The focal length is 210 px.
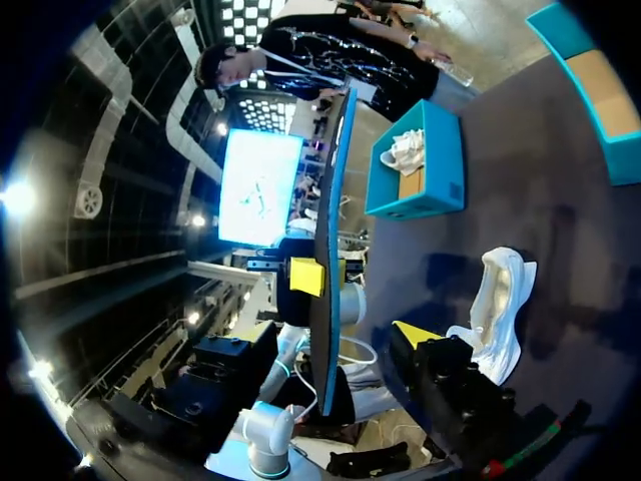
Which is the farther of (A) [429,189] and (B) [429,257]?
(B) [429,257]

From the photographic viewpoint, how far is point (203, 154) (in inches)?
209.31

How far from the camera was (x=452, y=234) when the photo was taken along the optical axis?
512 mm

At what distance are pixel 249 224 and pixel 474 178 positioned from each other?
1769 millimetres

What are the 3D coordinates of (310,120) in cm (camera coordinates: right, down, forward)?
(-79.9, -424.7, 620.6)

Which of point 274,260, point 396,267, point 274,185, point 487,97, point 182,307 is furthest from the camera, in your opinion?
point 182,307

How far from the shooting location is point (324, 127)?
6.27m

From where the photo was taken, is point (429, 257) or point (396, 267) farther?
point (396, 267)

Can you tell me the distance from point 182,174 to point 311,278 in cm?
659.2

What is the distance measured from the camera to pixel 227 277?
603.4 cm

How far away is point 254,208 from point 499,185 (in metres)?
1.77

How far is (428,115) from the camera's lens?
0.44 metres

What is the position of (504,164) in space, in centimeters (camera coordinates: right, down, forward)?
(38.6, -18.6, 33.8)

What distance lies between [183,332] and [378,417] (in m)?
6.40

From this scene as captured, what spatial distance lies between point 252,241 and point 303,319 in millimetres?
1774

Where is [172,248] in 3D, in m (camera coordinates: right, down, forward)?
(-4.668, 0.045, 4.783)

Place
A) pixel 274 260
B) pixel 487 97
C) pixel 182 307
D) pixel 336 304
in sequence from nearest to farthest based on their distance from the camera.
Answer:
1. pixel 336 304
2. pixel 274 260
3. pixel 487 97
4. pixel 182 307

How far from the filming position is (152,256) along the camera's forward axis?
4.01 meters

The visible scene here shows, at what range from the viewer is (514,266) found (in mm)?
250

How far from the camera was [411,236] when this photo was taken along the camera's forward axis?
0.71m

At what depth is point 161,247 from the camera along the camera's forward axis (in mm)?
4342

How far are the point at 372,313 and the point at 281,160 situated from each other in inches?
53.77
